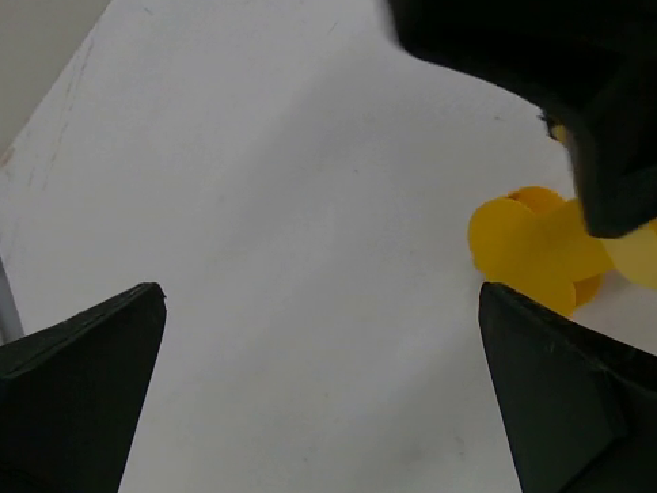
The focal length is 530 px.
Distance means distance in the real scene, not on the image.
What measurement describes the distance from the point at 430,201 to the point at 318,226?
7.8cm

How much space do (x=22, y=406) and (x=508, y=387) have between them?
101mm

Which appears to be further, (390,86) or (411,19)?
(390,86)

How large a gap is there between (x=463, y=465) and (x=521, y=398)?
0.565 ft

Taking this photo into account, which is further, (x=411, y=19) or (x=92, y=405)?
(x=92, y=405)

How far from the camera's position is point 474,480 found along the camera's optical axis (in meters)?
0.264

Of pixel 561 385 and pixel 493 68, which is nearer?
pixel 493 68

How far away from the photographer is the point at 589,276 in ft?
0.721

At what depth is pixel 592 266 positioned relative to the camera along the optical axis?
0.218 meters

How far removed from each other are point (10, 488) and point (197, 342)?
303 mm

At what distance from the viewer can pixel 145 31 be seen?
1.637 feet

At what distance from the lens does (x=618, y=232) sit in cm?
14.0

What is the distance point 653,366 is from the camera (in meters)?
0.085

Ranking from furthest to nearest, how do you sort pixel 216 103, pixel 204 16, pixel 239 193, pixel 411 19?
pixel 204 16 → pixel 216 103 → pixel 239 193 → pixel 411 19

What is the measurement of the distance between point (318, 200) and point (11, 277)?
372mm

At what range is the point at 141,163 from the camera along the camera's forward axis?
461 mm

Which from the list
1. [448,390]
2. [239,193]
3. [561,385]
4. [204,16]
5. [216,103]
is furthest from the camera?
[204,16]

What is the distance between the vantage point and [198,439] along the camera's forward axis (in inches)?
14.33

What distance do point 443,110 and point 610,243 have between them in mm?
141

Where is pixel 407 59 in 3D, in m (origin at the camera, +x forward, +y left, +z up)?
(0.336, -0.051, 0.120)

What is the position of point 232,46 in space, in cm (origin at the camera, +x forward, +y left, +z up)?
(42.8, 7.8, 16.2)

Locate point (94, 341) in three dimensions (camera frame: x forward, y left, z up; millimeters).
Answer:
(112, 49, -20)

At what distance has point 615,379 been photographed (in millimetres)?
79
